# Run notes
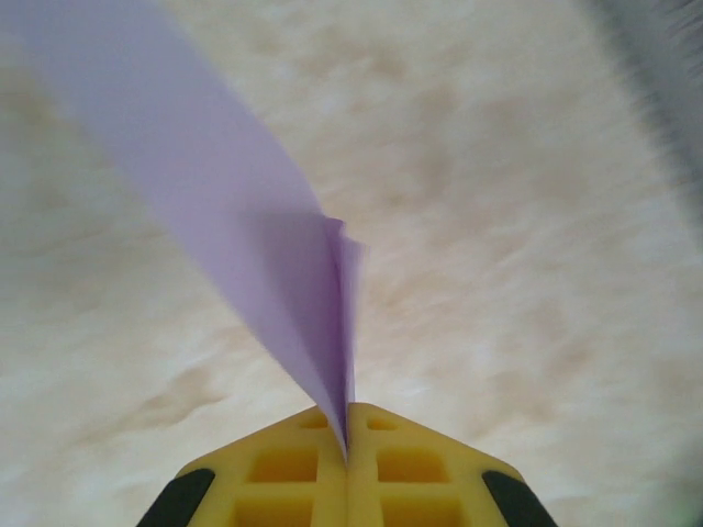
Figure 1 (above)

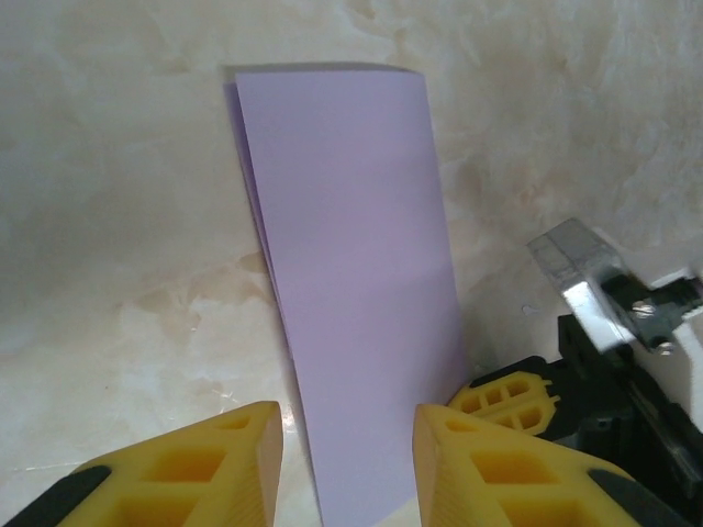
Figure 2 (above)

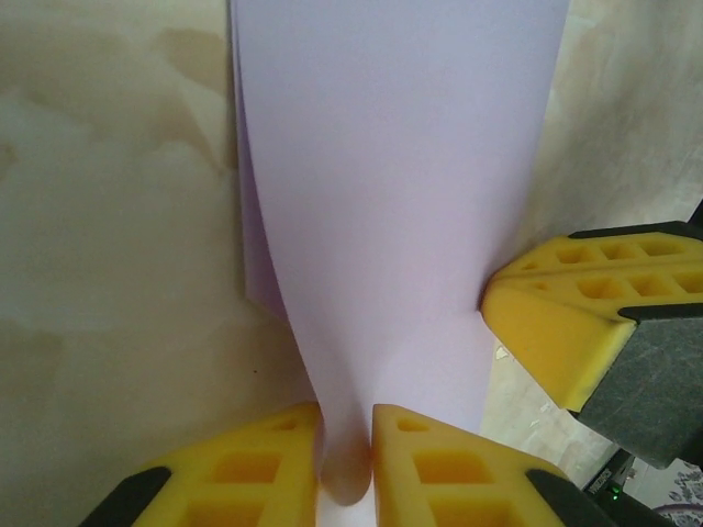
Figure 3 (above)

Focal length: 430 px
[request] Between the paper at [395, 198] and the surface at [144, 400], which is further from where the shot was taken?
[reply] The paper at [395, 198]
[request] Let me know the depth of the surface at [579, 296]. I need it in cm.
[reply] 11.6 cm
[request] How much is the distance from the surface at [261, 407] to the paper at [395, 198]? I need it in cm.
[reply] 5.4 cm
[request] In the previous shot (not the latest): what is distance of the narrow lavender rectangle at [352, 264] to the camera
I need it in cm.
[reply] 18.3 cm
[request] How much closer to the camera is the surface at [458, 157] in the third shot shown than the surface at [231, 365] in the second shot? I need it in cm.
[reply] 5.0 cm
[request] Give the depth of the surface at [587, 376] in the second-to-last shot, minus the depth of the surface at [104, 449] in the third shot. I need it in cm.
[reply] 11.5 cm
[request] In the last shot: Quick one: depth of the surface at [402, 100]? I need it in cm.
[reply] 8.8 cm
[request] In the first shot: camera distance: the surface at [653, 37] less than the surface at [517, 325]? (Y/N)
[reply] N
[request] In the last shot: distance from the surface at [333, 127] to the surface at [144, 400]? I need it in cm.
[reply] 5.8 cm
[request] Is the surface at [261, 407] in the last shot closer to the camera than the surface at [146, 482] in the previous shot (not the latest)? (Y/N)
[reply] N
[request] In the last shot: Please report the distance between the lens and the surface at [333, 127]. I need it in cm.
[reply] 7.9 cm
